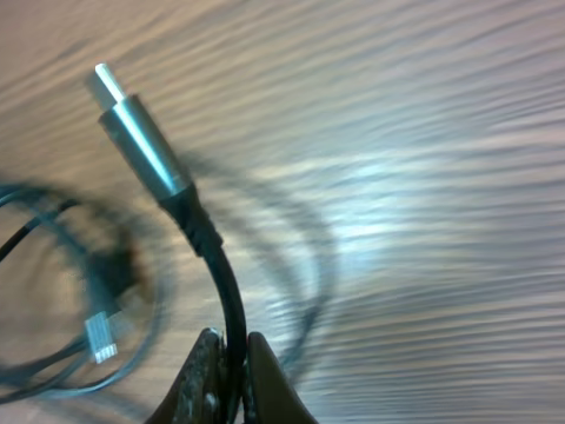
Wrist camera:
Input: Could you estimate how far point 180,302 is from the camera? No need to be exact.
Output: About 22 cm
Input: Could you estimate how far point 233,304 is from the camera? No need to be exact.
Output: About 9 cm
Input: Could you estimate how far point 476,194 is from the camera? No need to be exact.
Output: About 19 cm
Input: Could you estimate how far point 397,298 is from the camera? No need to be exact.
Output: About 20 cm
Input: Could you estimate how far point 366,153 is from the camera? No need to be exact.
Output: About 21 cm
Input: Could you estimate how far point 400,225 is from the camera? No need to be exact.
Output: About 20 cm
